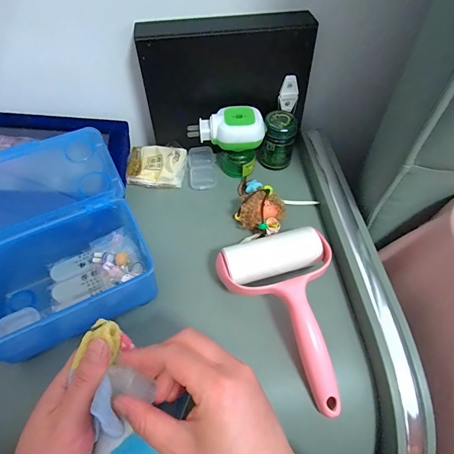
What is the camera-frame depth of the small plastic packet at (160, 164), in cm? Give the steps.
Opposite edges: (127, 166), (186, 166)
True span across the line of sight: about 7.8 cm
Apparent span = 186 - 127 = 59 px
Focal length: about 340 px
Distance = focal length * true span / apparent span = 340 * 7.8 / 59 = 44.9 cm
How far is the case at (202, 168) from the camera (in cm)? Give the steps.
Opposite edges: (200, 146), (203, 190)
True span across the line of sight: about 5.9 cm
Apparent span = sqrt((203 - 200)^2 + (190 - 146)^2) = 44 px
Distance = focal length * true span / apparent span = 340 * 5.9 / 44 = 45.6 cm
